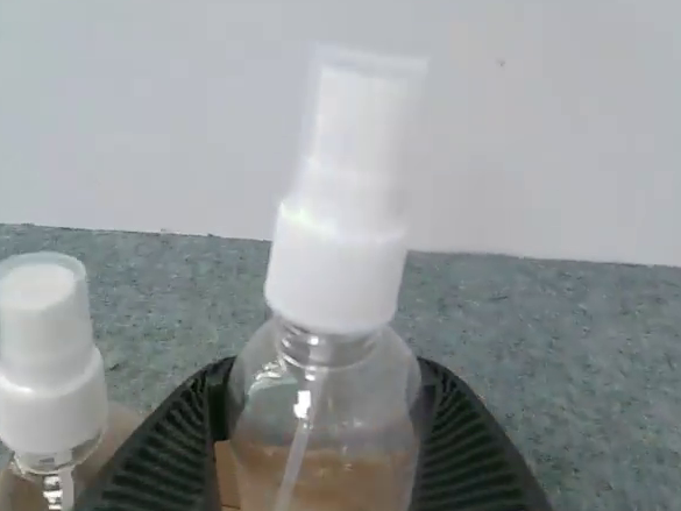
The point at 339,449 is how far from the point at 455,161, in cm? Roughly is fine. Somewhere around 26 centimeters.
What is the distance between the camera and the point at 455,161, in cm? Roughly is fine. About 34 centimeters.
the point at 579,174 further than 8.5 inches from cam Yep
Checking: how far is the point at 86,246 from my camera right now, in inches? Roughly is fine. 14 inches or so.
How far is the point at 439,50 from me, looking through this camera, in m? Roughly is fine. The camera is 0.29 meters from the point at 439,50.
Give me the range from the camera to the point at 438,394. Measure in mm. About 110 millimeters.
